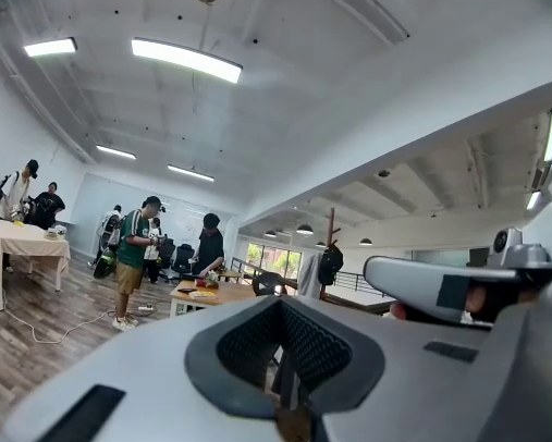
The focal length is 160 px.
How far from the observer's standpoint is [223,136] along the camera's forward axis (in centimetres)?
340.7

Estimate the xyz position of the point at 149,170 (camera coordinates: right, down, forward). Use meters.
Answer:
(-3.727, -1.468, 4.008)

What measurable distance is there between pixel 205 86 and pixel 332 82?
2.02 m

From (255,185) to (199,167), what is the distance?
1.90 meters

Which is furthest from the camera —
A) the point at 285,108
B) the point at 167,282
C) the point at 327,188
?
the point at 167,282

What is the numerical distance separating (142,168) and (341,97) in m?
5.25

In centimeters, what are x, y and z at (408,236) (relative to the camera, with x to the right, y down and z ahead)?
(493.0, 62.1, 508.5)

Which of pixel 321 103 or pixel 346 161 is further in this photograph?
pixel 321 103

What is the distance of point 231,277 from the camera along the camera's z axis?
9.522 ft

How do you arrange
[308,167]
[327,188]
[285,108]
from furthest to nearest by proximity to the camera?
1. [285,108]
2. [308,167]
3. [327,188]

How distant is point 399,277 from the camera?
0.293 ft

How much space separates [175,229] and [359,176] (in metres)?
4.80

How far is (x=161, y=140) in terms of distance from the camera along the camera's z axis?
3538 millimetres

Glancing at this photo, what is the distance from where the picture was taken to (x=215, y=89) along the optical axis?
2182 mm

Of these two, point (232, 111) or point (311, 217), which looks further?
point (311, 217)

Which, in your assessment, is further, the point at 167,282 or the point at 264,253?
the point at 264,253

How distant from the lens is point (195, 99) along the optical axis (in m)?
2.39

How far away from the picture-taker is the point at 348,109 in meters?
1.53

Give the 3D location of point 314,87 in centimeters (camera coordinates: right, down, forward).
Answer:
(55.3, -194.7, 194.3)

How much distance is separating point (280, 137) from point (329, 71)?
67.94 inches

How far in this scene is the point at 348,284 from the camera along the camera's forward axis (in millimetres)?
6625

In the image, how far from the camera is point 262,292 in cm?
77.8

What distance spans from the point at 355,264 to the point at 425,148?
258.81 inches
